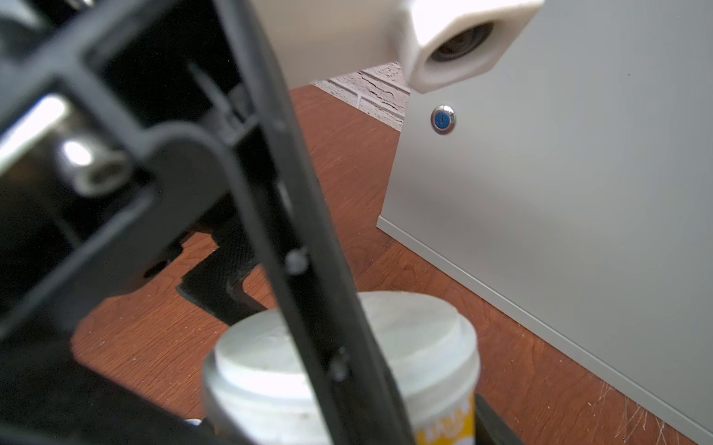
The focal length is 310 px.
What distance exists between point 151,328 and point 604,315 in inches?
17.73

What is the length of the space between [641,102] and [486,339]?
9.63 inches

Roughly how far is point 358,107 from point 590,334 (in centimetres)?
58.8

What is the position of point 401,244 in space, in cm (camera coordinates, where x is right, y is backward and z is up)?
(6.1, -43.3, -3.0)

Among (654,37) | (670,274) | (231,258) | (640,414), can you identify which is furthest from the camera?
(640,414)

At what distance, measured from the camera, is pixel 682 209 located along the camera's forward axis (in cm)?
23.2

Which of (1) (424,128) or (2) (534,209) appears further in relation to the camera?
(1) (424,128)

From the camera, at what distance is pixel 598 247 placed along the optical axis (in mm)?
280

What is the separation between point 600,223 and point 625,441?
20.5 cm

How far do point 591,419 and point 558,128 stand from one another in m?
0.268

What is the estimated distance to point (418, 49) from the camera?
0.070 meters

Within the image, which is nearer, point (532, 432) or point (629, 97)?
point (629, 97)

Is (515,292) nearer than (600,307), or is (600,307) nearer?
(600,307)

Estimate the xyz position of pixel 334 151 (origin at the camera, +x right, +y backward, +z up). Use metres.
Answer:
(-0.042, -0.570, 0.121)

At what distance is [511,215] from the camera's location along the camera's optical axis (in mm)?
316

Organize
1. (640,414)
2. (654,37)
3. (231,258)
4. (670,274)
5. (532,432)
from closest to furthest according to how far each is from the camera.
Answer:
(231,258)
(654,37)
(670,274)
(532,432)
(640,414)

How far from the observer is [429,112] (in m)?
0.321

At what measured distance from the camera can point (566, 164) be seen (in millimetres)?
265

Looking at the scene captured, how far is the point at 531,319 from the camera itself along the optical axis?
35.7 cm

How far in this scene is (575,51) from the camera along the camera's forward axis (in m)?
0.229

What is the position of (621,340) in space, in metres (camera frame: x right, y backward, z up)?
(0.259, -0.305, -0.109)

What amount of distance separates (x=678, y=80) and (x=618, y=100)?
3.0 centimetres

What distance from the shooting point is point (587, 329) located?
32.3cm
